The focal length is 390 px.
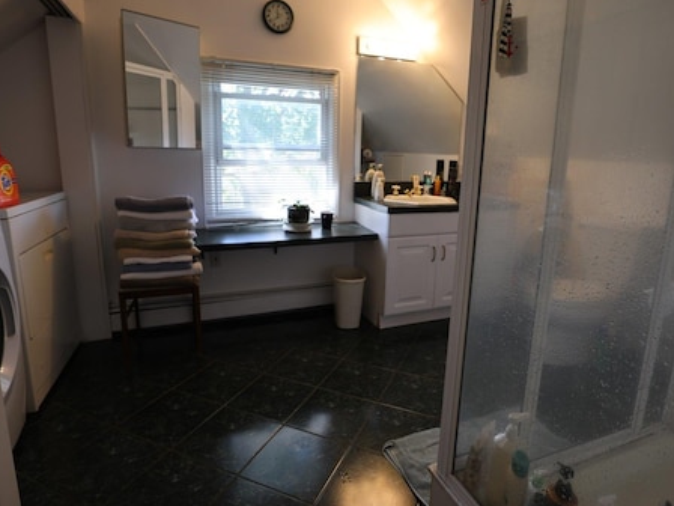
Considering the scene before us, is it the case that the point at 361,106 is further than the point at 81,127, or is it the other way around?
the point at 361,106

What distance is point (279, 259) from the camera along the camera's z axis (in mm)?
3004

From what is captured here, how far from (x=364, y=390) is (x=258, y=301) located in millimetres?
1217

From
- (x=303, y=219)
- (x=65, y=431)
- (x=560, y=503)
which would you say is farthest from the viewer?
(x=303, y=219)

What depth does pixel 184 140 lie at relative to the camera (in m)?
2.58

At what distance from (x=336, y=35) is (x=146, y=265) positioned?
6.56 feet

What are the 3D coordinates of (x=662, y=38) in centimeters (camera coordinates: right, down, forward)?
(60, -39, 67)

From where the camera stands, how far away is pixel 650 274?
2.49ft

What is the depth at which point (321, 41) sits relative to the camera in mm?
2738

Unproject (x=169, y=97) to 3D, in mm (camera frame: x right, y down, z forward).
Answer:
(-1043, -984, 2499)

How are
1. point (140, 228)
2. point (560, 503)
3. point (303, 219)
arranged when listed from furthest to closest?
point (303, 219) → point (140, 228) → point (560, 503)

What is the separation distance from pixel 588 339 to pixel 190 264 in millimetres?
2028

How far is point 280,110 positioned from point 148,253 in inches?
51.9

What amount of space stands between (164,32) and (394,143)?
171cm

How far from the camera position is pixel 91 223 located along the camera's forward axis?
244 cm

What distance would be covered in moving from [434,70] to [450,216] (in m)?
1.20

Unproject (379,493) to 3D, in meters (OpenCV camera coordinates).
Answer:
(0.17, 0.89, 1.49)

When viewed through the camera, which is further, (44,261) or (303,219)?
(303,219)

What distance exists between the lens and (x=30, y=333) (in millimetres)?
1881

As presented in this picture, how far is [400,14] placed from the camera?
9.10ft

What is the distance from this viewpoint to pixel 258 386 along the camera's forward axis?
7.10 feet

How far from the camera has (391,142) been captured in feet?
9.98
